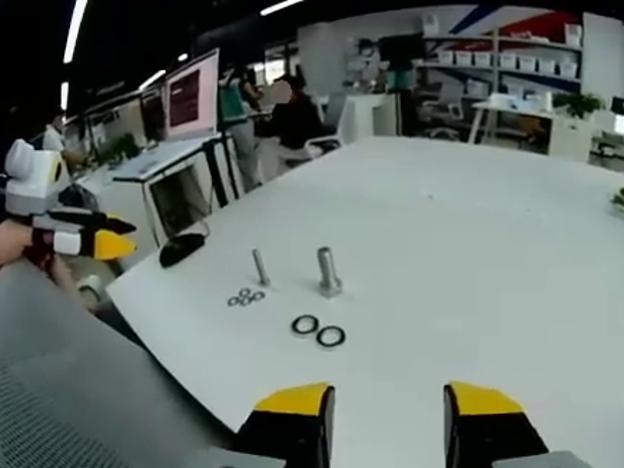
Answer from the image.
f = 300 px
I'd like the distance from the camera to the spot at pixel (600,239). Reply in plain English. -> The camera is separated from the spot at pixel (600,239) by 37.9 cm.
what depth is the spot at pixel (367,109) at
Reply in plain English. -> The z-distance from the camera to the spot at pixel (367,109) is 361.9 cm.
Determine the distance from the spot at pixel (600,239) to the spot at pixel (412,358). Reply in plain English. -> The real-world distance between the spot at pixel (600,239) and the spot at pixel (412,358) is approximately 46.3 cm.
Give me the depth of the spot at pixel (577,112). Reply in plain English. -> From the viewpoint of this photo, the spot at pixel (577,112) is 199.4 cm away.
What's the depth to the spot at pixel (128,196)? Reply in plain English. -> The estimated depth of the spot at pixel (128,196) from the camera is 185.3 cm.
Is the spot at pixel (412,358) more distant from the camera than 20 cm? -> Yes
